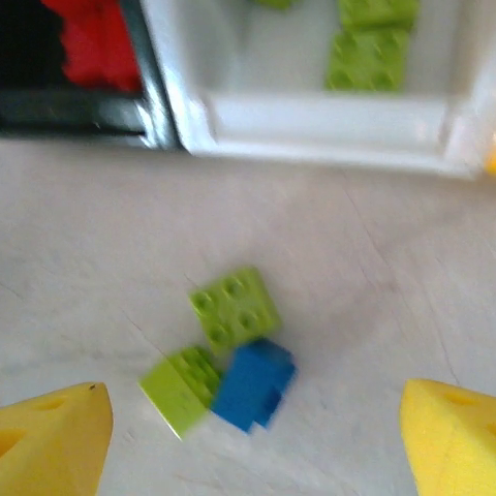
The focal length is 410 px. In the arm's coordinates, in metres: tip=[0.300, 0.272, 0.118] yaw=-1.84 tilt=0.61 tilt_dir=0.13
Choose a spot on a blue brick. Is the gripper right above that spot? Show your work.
Blue brick: pixel (262, 369)
Where the gripper would land: (311, 342)
Error right in the image ≈ -0.017 m
Error up in the image ≈ -0.007 m
Image right, in the arm's axes = (cos(yaw), sin(yaw)) = (cos(-1.84), sin(-1.84)) = (-0.266, -0.964)
Image up, in the arm's axes = (-sin(yaw), cos(yaw)) = (0.964, -0.266)
Move = error right × image right + error up × image up = -0.017 × (-0.266, -0.964) + (-0.007) × (0.964, -0.266) = (-0.002, 0.018) m
Target = tip + move = (0.300, 0.272) + (-0.002, 0.018) = (0.298, 0.290) m
Distance to move = √((-0.002)² + 0.018²) = 0.018 m
Lined up (within 0.02 m)? 0.018 < 0.02, so yes
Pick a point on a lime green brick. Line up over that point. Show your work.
Lime green brick: pixel (235, 307)
Where the gripper would land: (311, 342)
Error right in the image ≈ -0.031 m
Error up in the image ≈ 0.018 m
Image right, in the arm's axes = (cos(yaw), sin(yaw)) = (cos(-1.84), sin(-1.84)) = (-0.266, -0.964)
Image up, in the arm's axes = (-sin(yaw), cos(yaw)) = (0.964, -0.266)
Move = error right × image right + error up × image up = -0.031 × (-0.266, -0.964) + 0.018 × (0.964, -0.266) = (0.026, 0.025) m
Target = tip + move = (0.300, 0.272) + (0.026, 0.025) = (0.326, 0.297) m
Distance to move = √(0.026² + 0.025²) = 0.036 m
Already lined up (within 0.02 m)? 0.036 ≥ 0.02, so no
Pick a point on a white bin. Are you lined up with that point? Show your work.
White bin: pixel (244, 64)
Where the gripper would land: (311, 342)
Error right in the image ≈ -0.029 m
Error up in the image ≈ 0.139 m
Image right, in the arm's axes = (cos(yaw), sin(yaw)) = (cos(-1.84), sin(-1.84)) = (-0.266, -0.964)
Image up, in the arm's axes = (-sin(yaw), cos(yaw)) = (0.964, -0.266)
Move = error right × image right + error up × image up = -0.029 × (-0.266, -0.964) + 0.139 × (0.964, -0.266) = (0.142, -0.009) m
Target = tip + move = (0.300, 0.272) + (0.142, -0.009) = (0.442, 0.263) m
Distance to move = √(0.142² + (-0.009)²) = 0.142 m
Lined up (within 0.02 m)? 0.142 ≥ 0.02, so no
